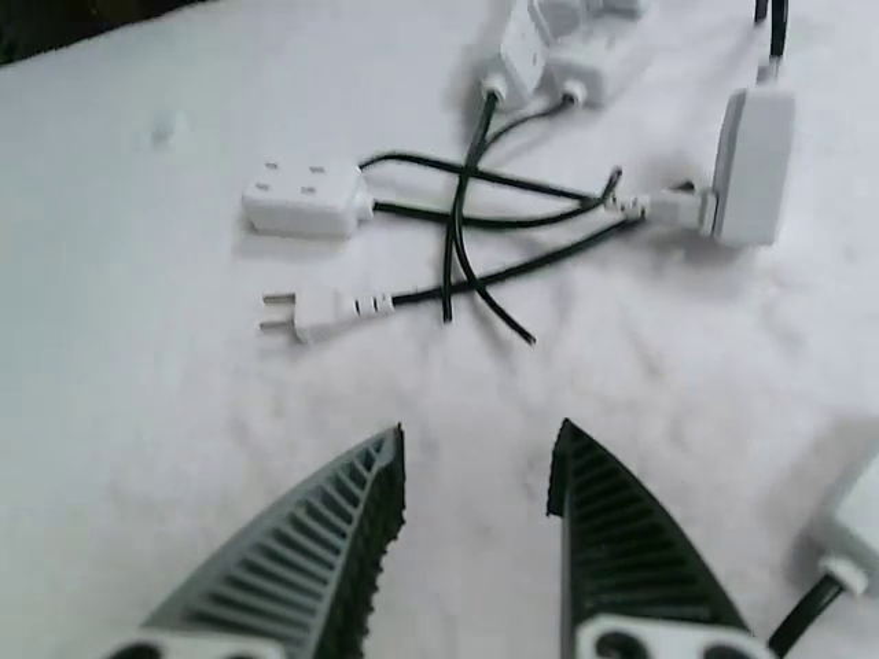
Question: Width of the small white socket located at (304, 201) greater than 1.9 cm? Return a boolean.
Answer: True

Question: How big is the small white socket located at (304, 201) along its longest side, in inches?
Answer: Roughly 2.2 in.

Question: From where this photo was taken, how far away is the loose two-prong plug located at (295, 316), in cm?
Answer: Roughly 23.7 cm.

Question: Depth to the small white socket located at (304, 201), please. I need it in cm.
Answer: Roughly 25.9 cm.

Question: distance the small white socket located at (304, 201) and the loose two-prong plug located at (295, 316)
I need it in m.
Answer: Roughly 0.053 m.

